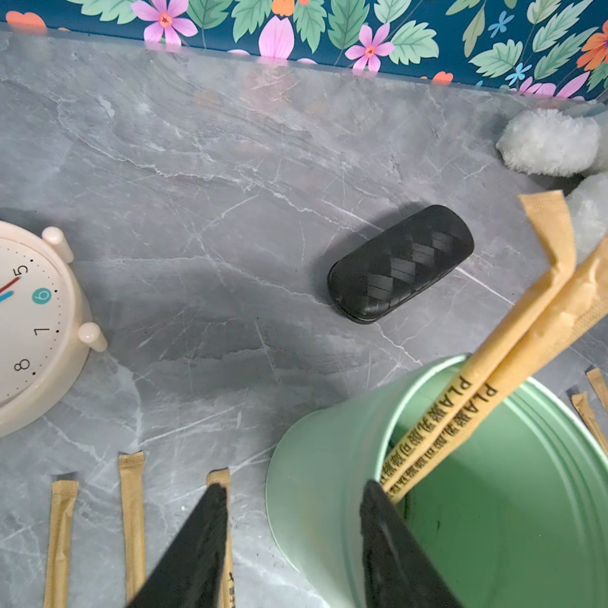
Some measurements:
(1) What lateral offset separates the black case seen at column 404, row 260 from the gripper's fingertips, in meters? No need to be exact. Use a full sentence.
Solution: The arm's lateral step to align the jaws with the black case seen at column 404, row 260 is 0.09 meters to the right.
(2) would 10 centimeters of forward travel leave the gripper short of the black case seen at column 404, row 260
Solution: Yes.
